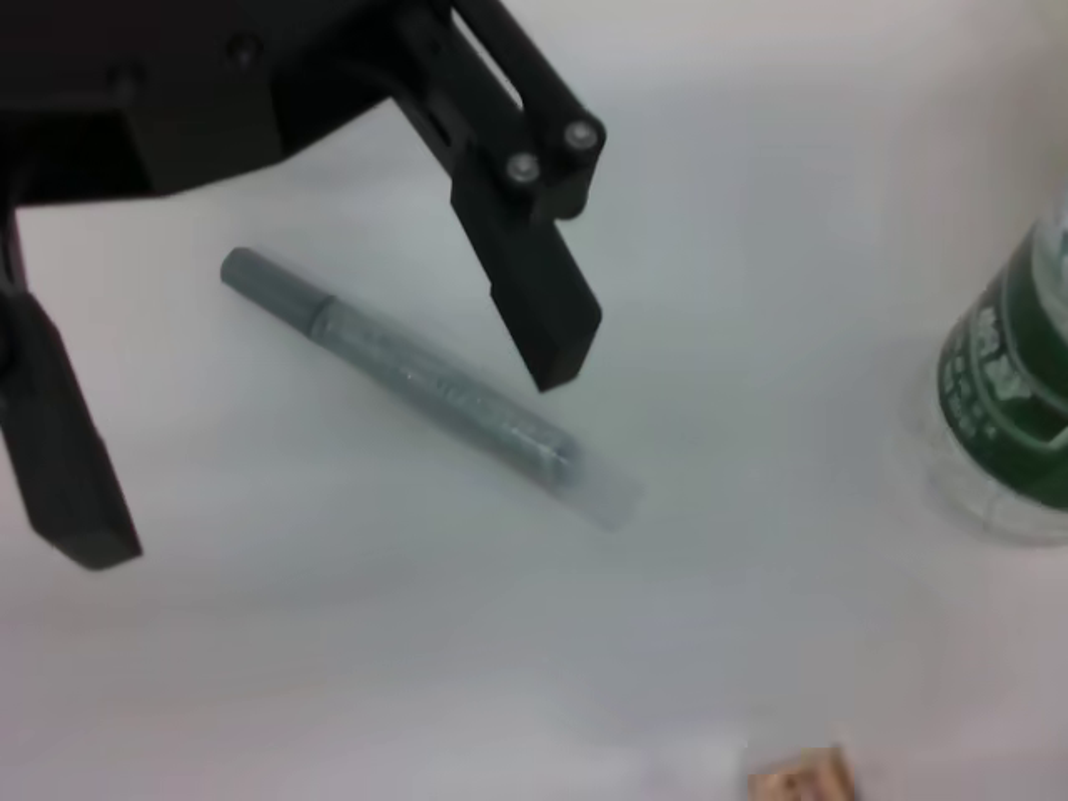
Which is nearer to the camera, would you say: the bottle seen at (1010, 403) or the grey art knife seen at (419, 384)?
bottle
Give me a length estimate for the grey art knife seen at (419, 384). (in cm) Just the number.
13.0
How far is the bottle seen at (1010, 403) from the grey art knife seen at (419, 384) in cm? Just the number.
13.9
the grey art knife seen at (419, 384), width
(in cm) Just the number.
1.7
